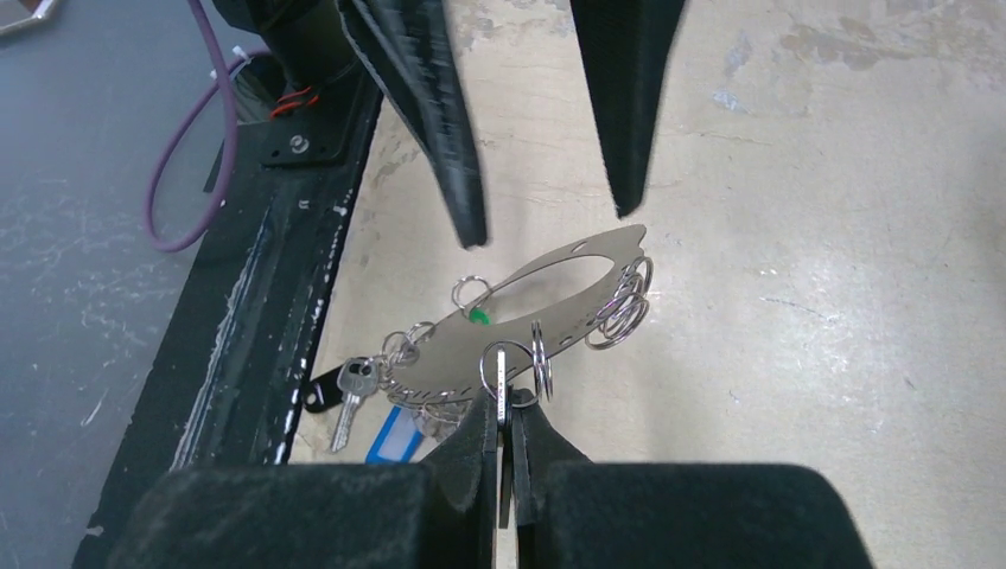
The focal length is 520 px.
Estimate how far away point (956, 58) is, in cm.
30.2
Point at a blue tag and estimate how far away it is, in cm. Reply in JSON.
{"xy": [400, 438], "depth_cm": 27.9}
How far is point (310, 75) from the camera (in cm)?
39.9
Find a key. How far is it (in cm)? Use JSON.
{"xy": [357, 378], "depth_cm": 30.2}
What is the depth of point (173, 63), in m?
0.478
